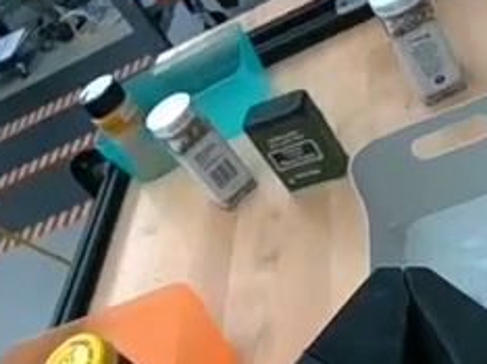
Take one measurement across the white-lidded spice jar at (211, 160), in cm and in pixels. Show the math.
Real size ≈ 11.4 cm
Edges: (159, 102), (244, 196)
Apparent size = √((244 - 159)² + (196 - 102)²) = 127 px
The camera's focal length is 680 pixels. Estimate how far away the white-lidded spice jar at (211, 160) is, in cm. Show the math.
Depth = focal length · real size / apparent size = 680 · 11.4 / 127 = 61.0 cm
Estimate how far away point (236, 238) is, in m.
0.599
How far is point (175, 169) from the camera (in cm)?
73.4
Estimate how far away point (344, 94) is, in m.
0.681
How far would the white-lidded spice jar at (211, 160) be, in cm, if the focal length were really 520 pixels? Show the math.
Depth = focal length · real size / apparent size = 520 · 11.4 / 127 = 46.7 cm
